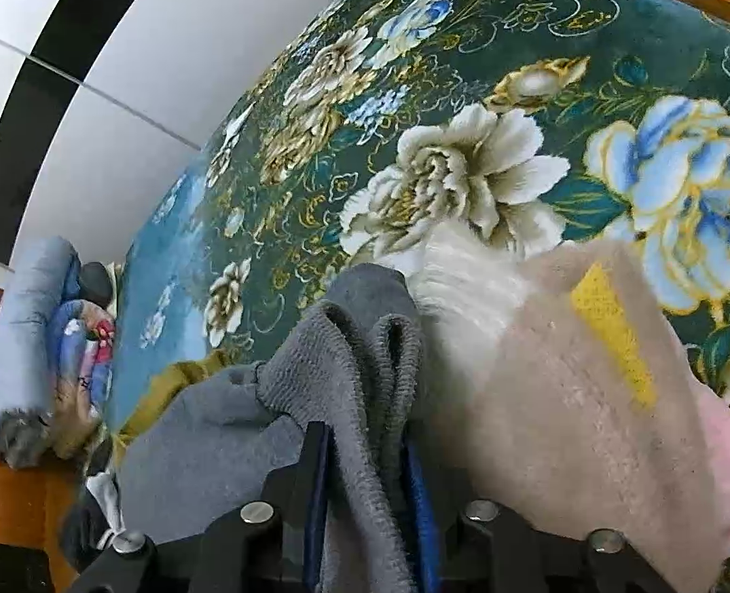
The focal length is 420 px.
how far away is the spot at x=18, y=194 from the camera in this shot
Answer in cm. Approximately 133.9 cm.
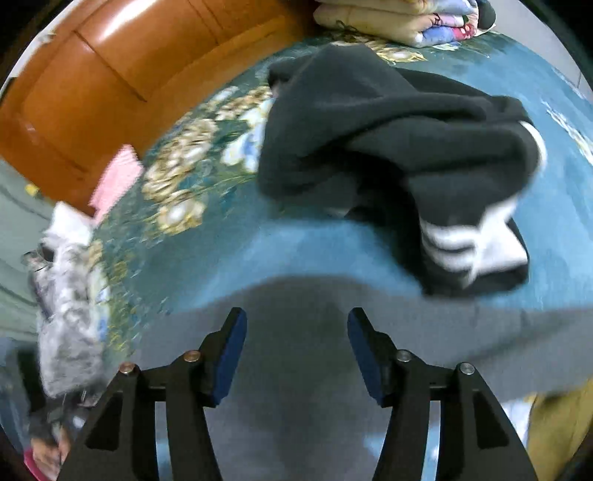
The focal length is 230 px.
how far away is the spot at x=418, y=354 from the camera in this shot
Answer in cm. Approximately 16.5 cm.
